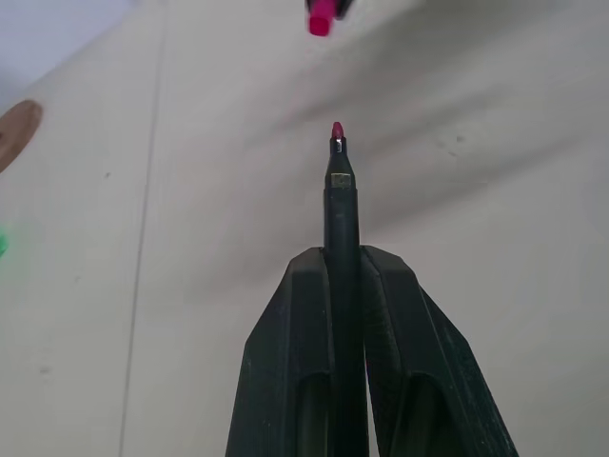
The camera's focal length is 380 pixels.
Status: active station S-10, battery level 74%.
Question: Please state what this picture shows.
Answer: The picture shows a dark gripper holding a slender pen-like marker above a pale surface.

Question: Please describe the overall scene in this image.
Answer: Two dark gripper jaws extend from the bottom of the view and hold a thin marker with a reddish tip over a pale surface crossed by a thin line and soft shadows. A bright pink-ended object is partly visible at the top edge. A brown rounded object and a small patch of green appear at the left edge.

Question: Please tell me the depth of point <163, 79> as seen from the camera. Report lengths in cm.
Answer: roughly 38.8 cm

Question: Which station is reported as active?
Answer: The active station is S-10.

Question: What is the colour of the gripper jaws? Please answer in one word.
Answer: Black

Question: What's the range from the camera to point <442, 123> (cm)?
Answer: roughly 19.7 cm

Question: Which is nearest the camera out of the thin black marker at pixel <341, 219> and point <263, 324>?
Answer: point <263, 324>

